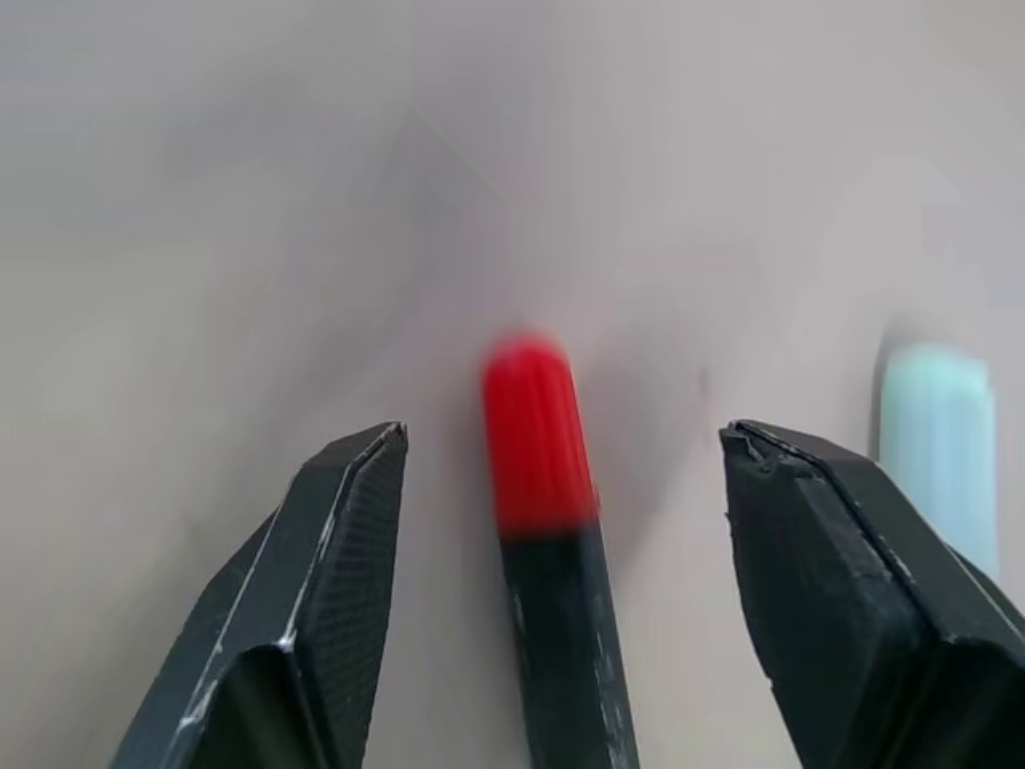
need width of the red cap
2 centimeters
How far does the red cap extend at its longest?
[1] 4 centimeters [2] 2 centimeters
[1]
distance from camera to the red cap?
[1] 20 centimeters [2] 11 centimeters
[2]
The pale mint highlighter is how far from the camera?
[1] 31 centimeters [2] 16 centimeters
[2]
